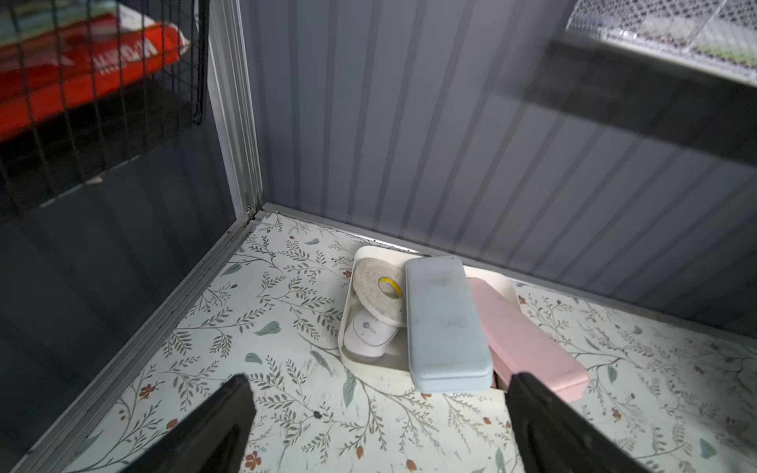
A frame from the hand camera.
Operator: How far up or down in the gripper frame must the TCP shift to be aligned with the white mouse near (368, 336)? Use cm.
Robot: Down: 17.2 cm.
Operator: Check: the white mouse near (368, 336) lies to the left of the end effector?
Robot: Yes.
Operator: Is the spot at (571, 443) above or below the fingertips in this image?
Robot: Below.
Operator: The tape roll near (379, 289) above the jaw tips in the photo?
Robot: Yes.
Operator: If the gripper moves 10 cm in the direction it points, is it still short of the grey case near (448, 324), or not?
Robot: Yes.
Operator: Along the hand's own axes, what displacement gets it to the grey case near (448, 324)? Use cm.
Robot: Right: 8.5 cm, down: 14.2 cm, forward: 17.5 cm.
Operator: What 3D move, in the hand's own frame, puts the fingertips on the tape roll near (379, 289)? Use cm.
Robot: Right: 0.4 cm, down: 15.0 cm, forward: 24.8 cm.
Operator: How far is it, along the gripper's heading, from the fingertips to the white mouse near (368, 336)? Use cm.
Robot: 18.6 cm.
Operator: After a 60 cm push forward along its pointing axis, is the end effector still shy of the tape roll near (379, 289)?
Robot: No.
